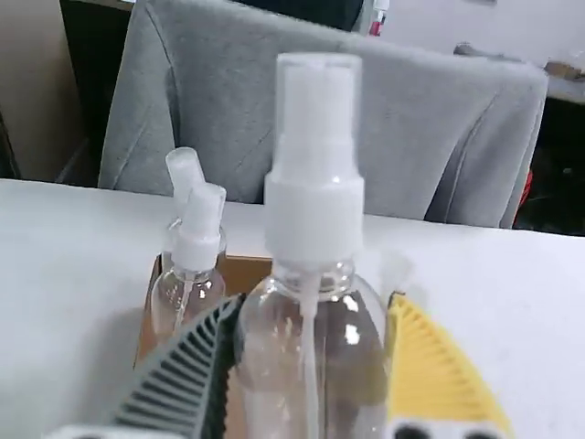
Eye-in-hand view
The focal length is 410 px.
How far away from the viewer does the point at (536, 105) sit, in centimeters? I'd estimate 46.1 centimeters.
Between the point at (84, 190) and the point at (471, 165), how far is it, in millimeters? approx 436 millimeters
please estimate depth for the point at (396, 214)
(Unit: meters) That's 0.516 meters.
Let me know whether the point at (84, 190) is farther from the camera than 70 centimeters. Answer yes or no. No
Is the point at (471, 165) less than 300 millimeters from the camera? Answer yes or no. No
